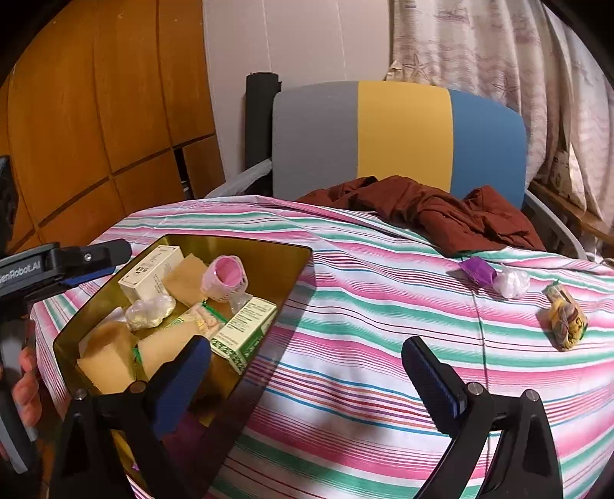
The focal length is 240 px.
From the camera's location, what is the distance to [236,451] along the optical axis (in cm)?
13.9

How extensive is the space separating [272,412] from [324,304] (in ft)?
0.428

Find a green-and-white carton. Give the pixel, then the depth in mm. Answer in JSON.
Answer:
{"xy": [246, 330], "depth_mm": 202}

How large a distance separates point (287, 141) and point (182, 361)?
100.3 cm

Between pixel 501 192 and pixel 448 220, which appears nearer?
pixel 448 220

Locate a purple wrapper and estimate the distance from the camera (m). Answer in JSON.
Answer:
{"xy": [478, 271], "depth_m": 0.244}

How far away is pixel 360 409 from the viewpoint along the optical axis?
163 mm

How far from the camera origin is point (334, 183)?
913 mm

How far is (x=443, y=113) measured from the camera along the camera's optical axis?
25.06 inches

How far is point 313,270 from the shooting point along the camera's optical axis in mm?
262

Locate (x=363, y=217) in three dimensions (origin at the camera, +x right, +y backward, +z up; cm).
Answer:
(10.4, -40.7, 9.1)

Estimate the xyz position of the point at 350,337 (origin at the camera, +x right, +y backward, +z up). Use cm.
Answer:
(4.4, -22.2, -6.7)

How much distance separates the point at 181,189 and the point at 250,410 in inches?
47.97

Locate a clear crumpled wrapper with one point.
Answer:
[510, 284]

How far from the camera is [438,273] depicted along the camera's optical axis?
11.24 inches

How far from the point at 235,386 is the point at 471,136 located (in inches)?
40.30

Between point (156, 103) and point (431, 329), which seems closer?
point (431, 329)

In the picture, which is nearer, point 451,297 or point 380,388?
point 380,388

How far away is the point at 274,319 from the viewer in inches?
7.19

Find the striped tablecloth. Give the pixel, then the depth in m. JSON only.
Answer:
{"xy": [384, 326], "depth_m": 0.229}

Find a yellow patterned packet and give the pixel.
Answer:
(566,315)

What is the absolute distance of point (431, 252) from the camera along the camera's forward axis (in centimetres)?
32.4
